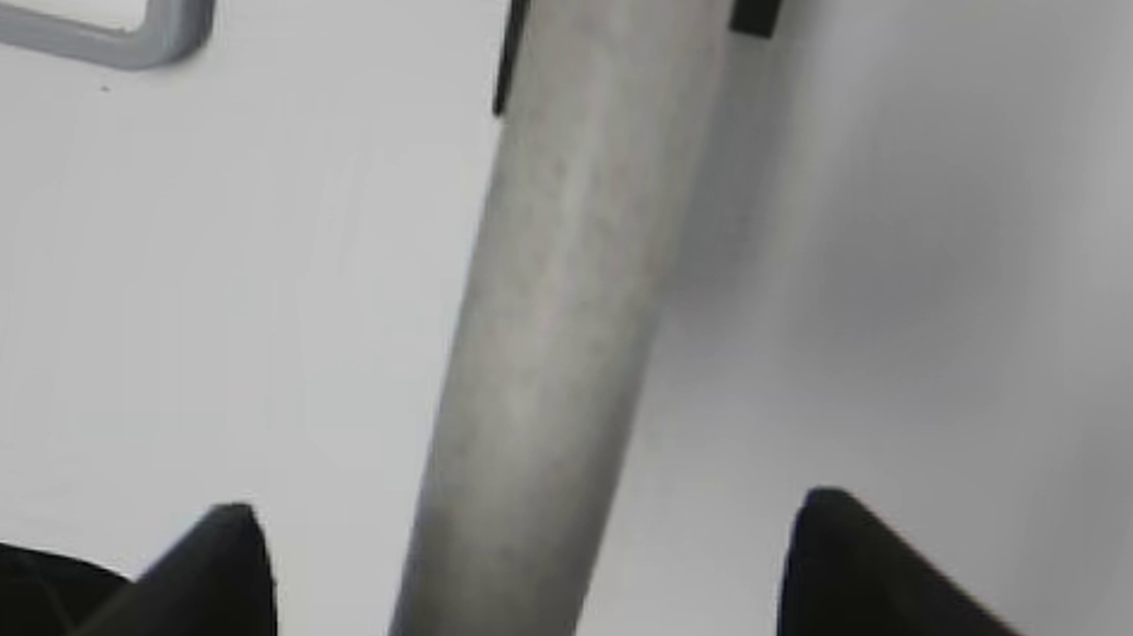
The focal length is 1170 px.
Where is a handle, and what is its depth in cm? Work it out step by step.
Position in the image: (584, 247)
Edge pixels: (474, 246), (663, 289)
Apparent size = √((663 − 474)² + (289 − 246)²) = 194 px
True size ≈ 1.9 cm
Distance from the camera = focal length × true size ÷ apparent size = 1170 × 1.9 ÷ 194 = 11.5 cm
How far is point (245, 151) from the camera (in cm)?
25.5
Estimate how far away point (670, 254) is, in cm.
11.7
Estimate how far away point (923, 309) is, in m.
0.265
